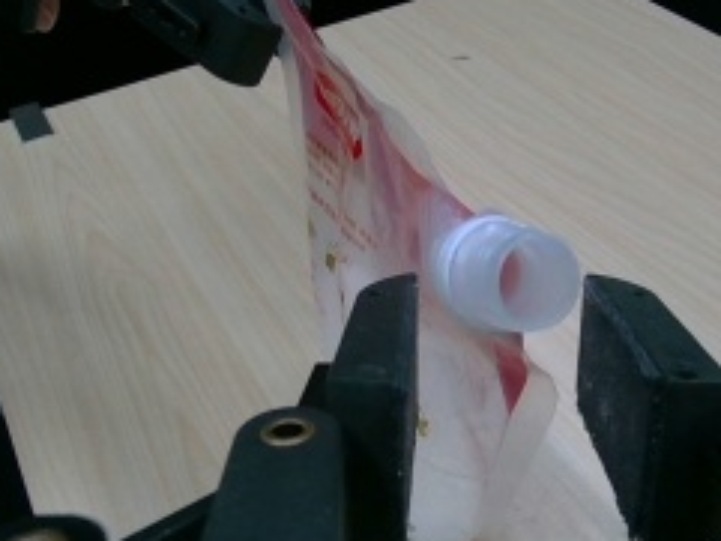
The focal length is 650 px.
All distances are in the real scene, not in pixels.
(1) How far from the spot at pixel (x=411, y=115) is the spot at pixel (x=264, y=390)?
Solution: Around 24.8 cm
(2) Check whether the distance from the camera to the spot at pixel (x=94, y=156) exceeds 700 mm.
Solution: No
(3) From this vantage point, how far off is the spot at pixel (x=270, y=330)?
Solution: Around 35.0 cm
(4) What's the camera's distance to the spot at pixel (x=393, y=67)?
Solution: Around 52.9 cm
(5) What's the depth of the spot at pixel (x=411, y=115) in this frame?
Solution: Around 48.1 cm
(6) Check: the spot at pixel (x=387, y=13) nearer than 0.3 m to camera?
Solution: No
